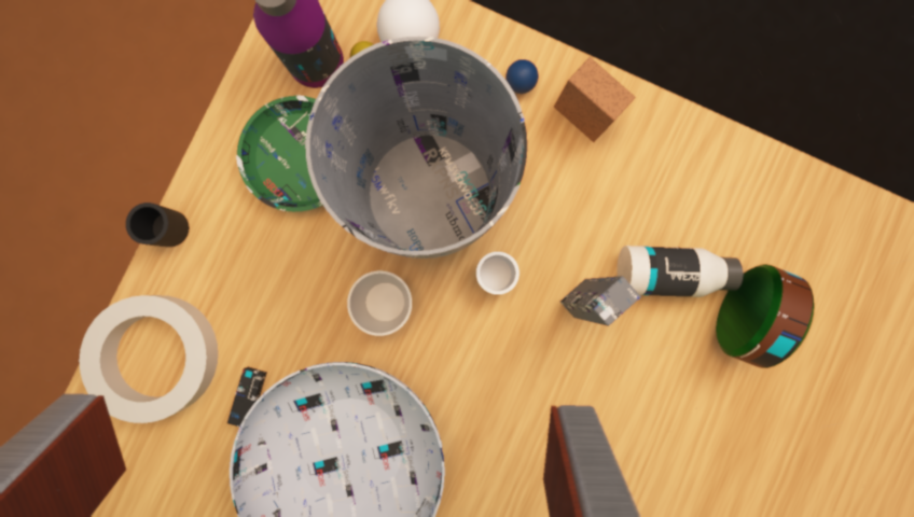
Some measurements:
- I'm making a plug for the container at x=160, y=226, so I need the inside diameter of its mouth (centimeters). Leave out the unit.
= 2.9
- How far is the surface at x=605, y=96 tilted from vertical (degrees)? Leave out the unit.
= 90
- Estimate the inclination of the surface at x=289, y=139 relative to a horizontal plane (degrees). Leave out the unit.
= 0
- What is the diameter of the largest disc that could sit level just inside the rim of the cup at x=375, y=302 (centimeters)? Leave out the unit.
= 5.1
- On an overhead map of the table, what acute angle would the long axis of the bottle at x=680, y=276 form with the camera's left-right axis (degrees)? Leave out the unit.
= 2
